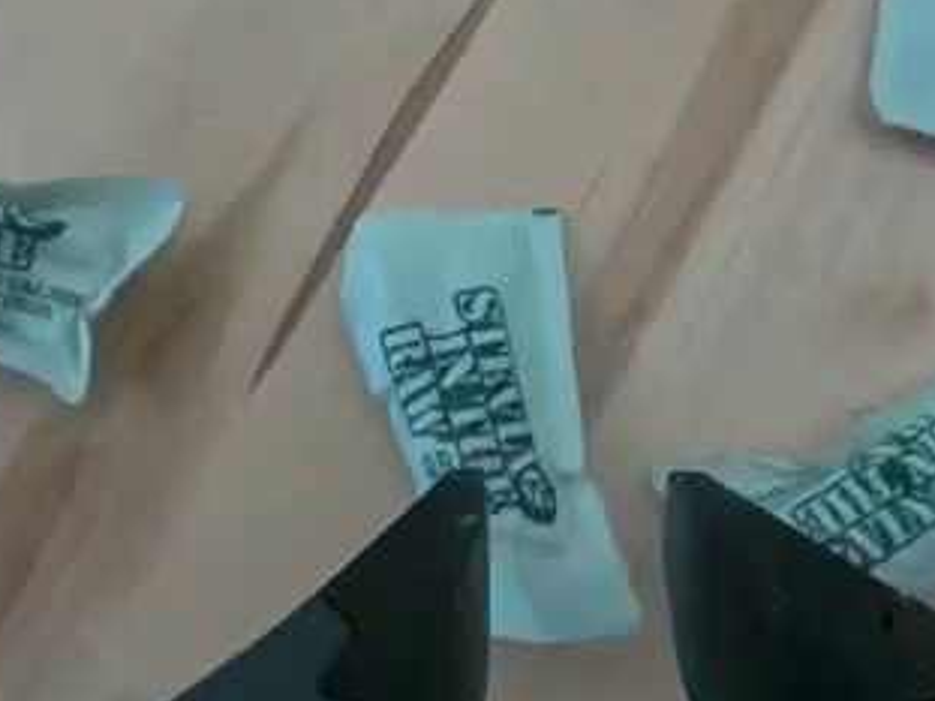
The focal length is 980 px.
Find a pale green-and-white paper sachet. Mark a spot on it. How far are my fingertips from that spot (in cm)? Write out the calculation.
Where the fingertips would meet: at (582, 513), depth ≈ 11.0 cm
Pale green-and-white paper sachet: at (455, 275), depth ≈ 13.3 cm
Forward = object depth - fingertip depth = 13.3 - 11.0 = 2.3 cm
Right of the fingertips ≈ -1.5 cm
Down from the fingertips ≈ -2.8 cm
Straight-line distance = sqrt(forward^2 + right^2 + down^2) = sqrt(2.3^2 + (-1.5)^2 + (-2.8)^2) = 3.9 cm
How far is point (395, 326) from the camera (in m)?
0.13
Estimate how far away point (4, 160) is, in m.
0.13
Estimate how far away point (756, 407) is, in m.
0.14
